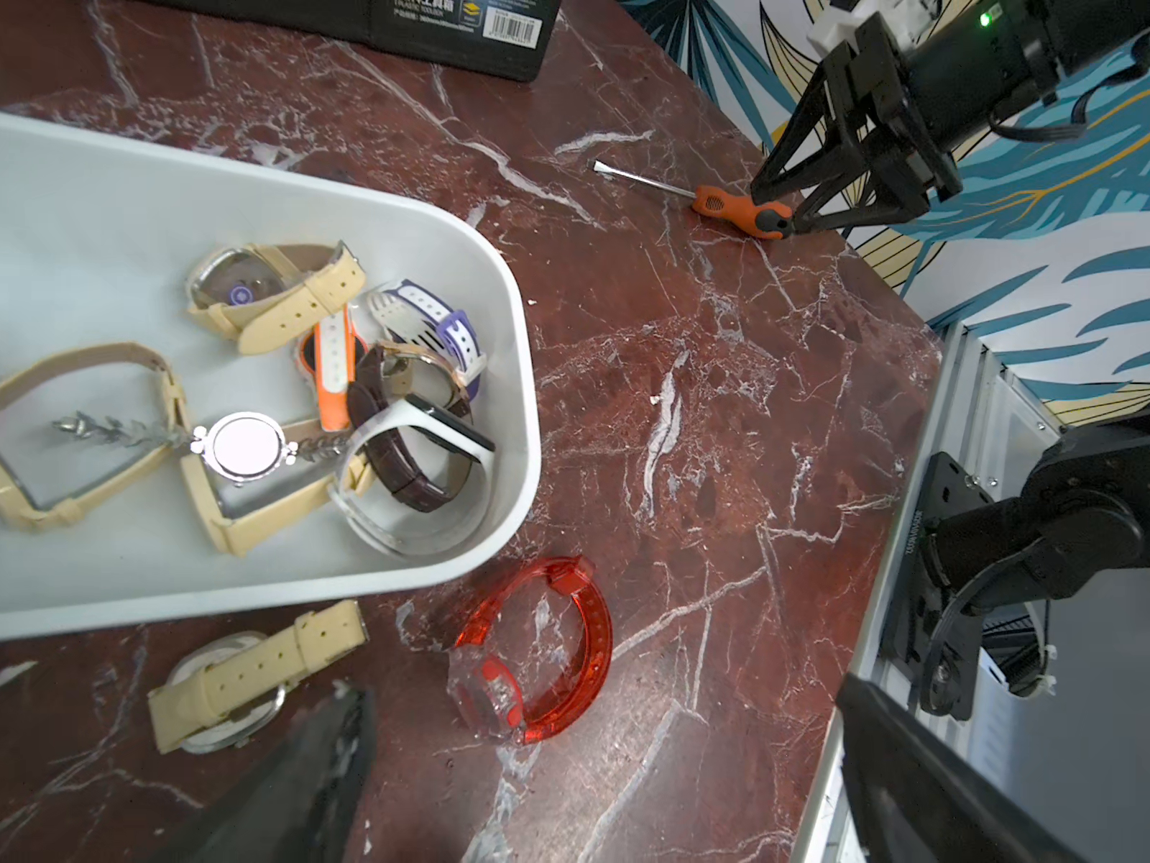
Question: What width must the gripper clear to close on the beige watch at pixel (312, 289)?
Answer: 7.3 cm

